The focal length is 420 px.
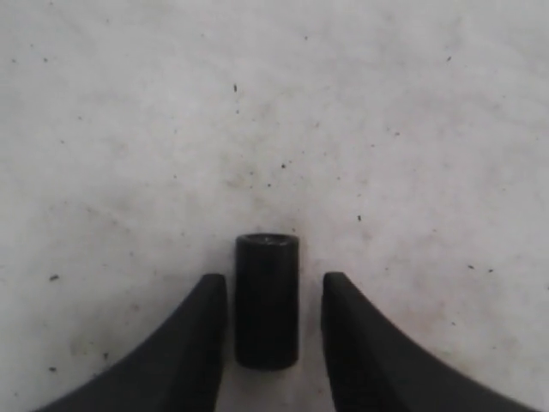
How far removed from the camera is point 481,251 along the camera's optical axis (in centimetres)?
14.2

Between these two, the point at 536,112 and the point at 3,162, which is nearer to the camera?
the point at 3,162

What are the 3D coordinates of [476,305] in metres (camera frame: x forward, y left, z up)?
(0.141, -0.067, -0.040)

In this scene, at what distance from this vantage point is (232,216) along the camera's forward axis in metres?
0.125

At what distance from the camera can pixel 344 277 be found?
0.367ft

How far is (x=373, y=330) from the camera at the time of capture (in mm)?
85

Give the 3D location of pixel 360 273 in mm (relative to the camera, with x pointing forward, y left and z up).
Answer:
(133, -27, -27)

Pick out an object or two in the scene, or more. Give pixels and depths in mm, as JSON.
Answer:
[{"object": "black sleeve", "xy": [267, 300], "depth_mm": 111}]

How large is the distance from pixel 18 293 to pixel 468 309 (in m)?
0.136

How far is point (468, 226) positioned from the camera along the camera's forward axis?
141mm

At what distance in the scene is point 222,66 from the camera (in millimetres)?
125

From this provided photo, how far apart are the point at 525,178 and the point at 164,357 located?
0.131m

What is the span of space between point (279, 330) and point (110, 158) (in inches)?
2.60

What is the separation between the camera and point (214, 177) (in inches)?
4.87

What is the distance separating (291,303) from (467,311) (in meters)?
0.066

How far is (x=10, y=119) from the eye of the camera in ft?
0.370

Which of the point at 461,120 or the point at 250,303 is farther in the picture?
the point at 461,120
